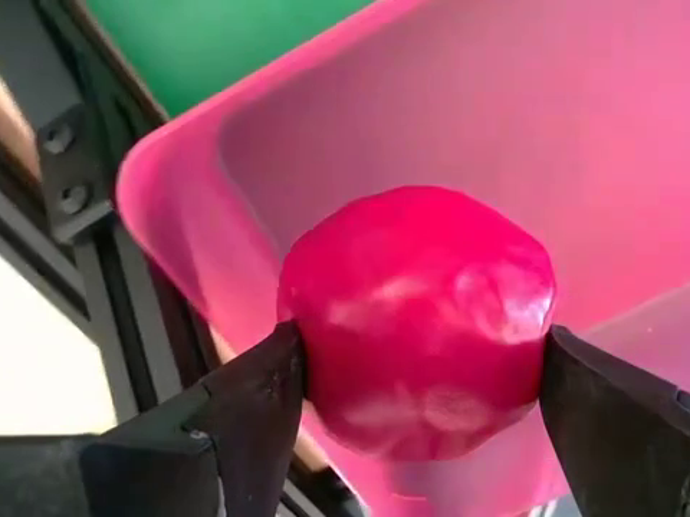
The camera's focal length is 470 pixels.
<question>Depth of the red round fruit located at <419, 338> from the viewer?</question>
<answer>~85mm</answer>
<question>In this picture, how far from the camera is the spot at pixel <457, 155>?</question>
<answer>~185mm</answer>
<question>How far away does the spot at pixel <256, 211> sit from the point where this was shot?</question>
<answer>~192mm</answer>
<question>the depth at the spot at pixel <591, 56>?</question>
<answer>~170mm</answer>
<question>How far does the camera sit from the spot at pixel <360, 404>?</question>
<answer>~91mm</answer>
<question>What depth would a depth sensor at the camera report for the spot at pixel <630, 287>?</question>
<answer>~222mm</answer>
